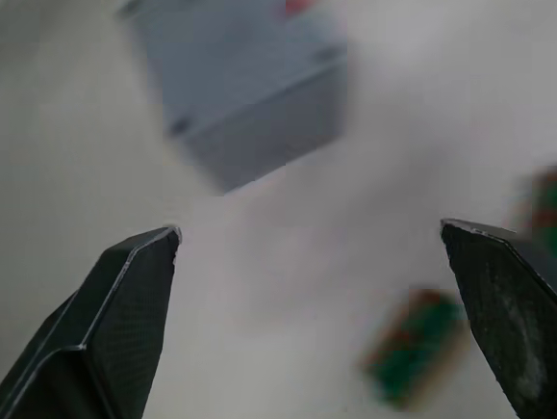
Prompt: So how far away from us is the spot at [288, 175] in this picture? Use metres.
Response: Approx. 0.179 metres

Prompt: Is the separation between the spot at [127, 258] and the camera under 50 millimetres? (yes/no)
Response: No

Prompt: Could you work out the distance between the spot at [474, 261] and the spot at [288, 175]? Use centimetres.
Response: Approx. 10.6 centimetres

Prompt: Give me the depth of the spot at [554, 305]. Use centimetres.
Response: Approx. 6.0 centimetres

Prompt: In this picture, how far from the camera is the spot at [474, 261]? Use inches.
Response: Approx. 3.3 inches

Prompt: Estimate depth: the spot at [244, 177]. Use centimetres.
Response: Approx. 17.5 centimetres

